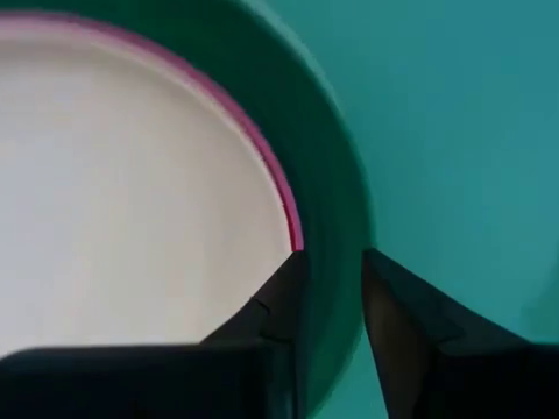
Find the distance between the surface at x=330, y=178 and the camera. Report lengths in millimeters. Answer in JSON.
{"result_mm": 179}

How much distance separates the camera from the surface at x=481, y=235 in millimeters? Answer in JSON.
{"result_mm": 214}

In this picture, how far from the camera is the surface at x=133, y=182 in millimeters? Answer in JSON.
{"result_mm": 173}

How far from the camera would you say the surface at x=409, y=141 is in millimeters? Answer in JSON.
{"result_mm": 199}

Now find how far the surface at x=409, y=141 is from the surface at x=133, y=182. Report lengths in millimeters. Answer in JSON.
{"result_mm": 140}

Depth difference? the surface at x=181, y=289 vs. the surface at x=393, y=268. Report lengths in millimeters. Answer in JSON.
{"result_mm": 97}

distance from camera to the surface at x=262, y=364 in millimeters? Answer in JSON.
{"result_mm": 39}

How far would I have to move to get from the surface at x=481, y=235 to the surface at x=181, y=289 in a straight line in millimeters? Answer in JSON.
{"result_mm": 170}

